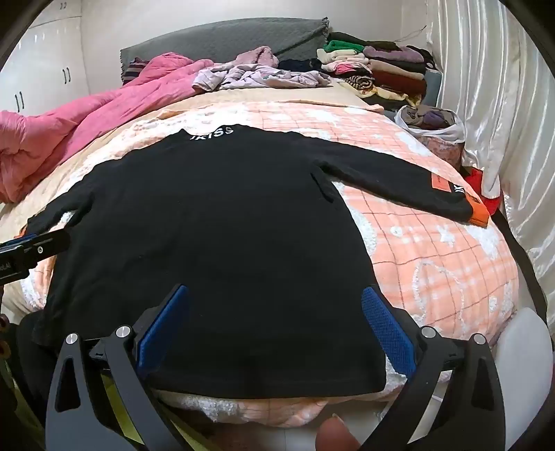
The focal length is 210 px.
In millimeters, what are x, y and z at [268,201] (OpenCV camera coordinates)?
(-10, -31, 256)

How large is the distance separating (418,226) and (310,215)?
0.154 metres

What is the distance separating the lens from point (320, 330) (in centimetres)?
15.8

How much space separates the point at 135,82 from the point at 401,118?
6.975 feet

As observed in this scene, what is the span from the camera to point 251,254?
20.6cm

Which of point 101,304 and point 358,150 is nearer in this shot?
point 101,304

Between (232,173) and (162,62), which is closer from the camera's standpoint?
(232,173)

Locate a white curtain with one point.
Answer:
(503,104)

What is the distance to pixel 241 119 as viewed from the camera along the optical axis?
0.502 m

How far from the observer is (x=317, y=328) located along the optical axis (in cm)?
15.9

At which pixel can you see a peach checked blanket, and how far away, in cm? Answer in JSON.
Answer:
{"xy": [434, 250], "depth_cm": 21.2}

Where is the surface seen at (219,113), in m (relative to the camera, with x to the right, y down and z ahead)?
(-0.169, -0.339, 0.554)

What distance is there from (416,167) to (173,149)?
18.85 inches

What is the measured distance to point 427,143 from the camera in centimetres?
108.0

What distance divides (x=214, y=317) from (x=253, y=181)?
7.35 inches

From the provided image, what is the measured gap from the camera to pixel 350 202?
0.264 meters

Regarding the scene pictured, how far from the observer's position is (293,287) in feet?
0.602

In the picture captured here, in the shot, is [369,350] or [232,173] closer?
[369,350]

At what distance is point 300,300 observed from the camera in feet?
0.576
